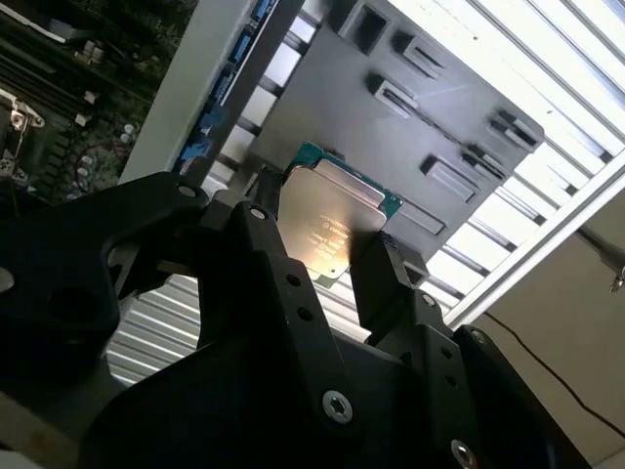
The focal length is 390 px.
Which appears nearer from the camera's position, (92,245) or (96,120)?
(92,245)

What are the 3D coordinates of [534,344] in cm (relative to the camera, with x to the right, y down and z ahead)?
(93.9, 46.6, 161.3)

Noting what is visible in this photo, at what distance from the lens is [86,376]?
0.06 m

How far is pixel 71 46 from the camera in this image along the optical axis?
0.23 m

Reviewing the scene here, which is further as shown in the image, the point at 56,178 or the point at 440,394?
the point at 56,178

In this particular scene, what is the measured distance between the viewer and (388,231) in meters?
0.39

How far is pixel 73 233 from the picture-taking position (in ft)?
0.24

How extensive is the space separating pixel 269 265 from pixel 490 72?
1.064 feet

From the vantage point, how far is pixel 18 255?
0.211 ft

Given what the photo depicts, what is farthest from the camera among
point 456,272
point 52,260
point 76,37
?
point 456,272

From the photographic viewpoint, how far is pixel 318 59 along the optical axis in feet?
1.02

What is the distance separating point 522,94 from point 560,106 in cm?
3.8

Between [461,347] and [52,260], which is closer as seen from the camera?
[52,260]

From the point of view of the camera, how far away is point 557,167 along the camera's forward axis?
0.37 metres

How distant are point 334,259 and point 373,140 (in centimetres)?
21.9

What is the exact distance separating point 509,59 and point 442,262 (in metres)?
0.21

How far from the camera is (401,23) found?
0.29 meters

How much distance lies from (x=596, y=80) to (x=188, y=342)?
499 mm

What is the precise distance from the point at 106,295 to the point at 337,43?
29.4 cm

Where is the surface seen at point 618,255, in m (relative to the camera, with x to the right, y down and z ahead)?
(0.441, 0.031, 0.549)

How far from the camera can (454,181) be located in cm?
35.6

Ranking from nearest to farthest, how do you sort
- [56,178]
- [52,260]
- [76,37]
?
1. [52,260]
2. [76,37]
3. [56,178]

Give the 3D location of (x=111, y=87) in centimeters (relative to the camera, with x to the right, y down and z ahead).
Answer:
(-15.7, -11.4, 30.0)
